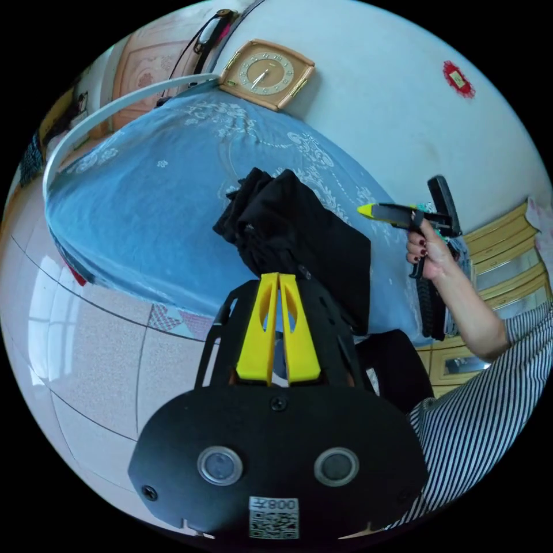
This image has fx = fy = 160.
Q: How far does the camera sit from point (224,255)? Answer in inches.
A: approx. 13.7 inches
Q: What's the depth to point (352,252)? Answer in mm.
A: approx. 527 millimetres
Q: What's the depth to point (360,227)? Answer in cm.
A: approx. 72.1 centimetres
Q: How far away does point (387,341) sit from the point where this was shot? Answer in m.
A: approx. 0.644 metres
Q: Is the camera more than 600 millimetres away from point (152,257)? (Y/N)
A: N
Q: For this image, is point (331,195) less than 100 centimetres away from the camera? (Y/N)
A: Y
